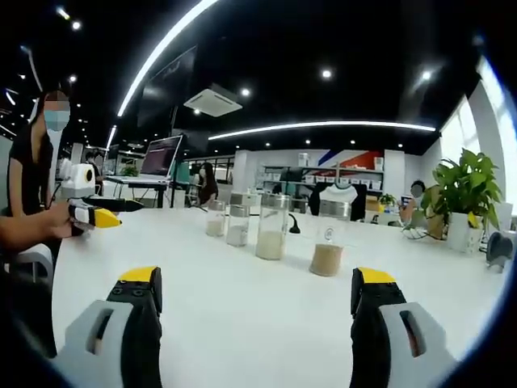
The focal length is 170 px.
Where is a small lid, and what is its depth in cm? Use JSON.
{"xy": [273, 201], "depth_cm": 29.6}
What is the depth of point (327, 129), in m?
4.573
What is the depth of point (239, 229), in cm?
35.3
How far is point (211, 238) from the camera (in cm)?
39.4
